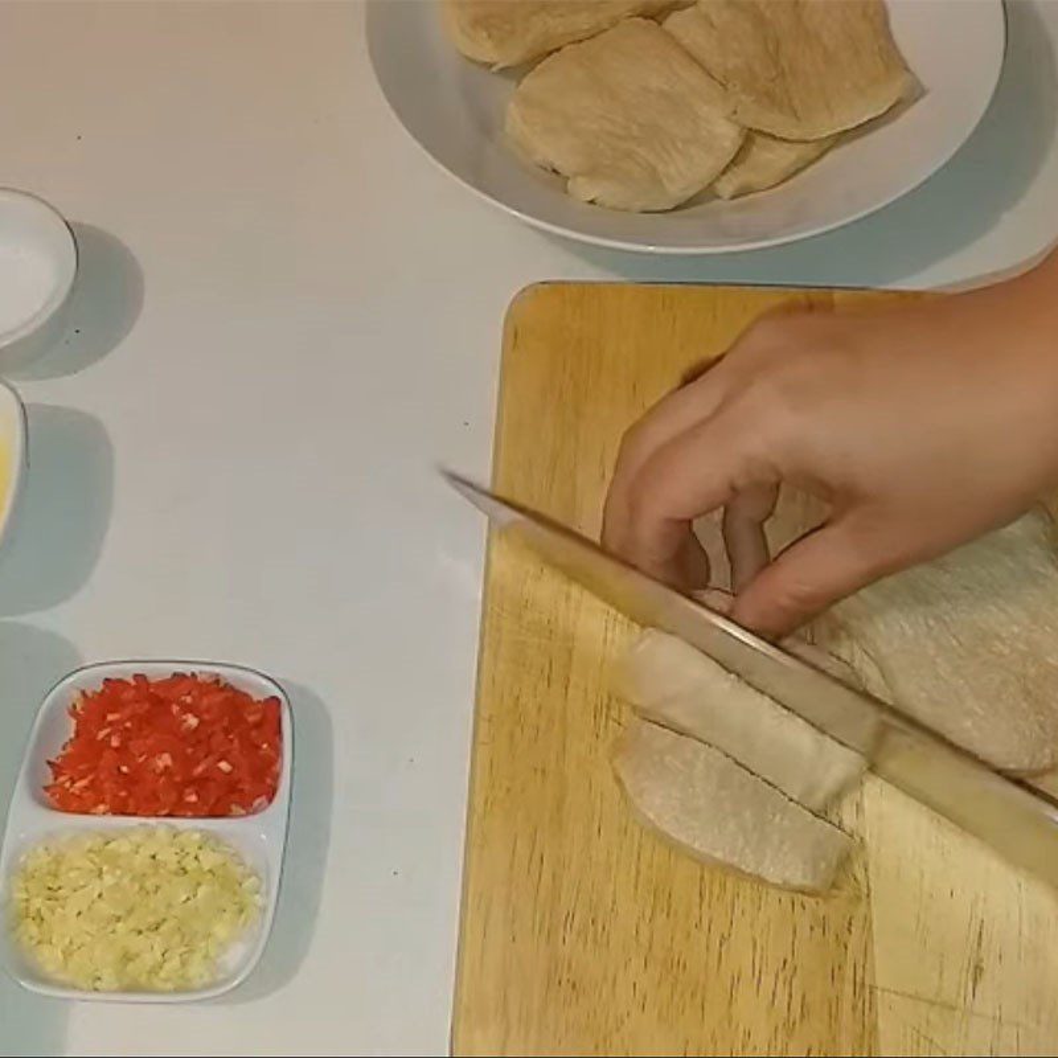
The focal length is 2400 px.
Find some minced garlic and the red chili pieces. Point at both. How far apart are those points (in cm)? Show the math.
Minced garlic: pixel (132, 909), depth ≈ 67.3 cm
Red chili pieces: pixel (168, 750), depth ≈ 69.3 cm
Gap across the image ≈ 4.3 cm
Depth gap = 69.3 − 67.3 = 2.0 cm
Straight-line distance = √(gap across the image² + depth gap²) = √(4.3² + 2.0²) = 4.7 cm
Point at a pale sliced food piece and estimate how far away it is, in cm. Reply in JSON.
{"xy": [737, 720], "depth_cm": 70.5}
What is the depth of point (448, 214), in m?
0.84
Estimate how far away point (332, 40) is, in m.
0.89
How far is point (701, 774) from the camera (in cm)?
69.9
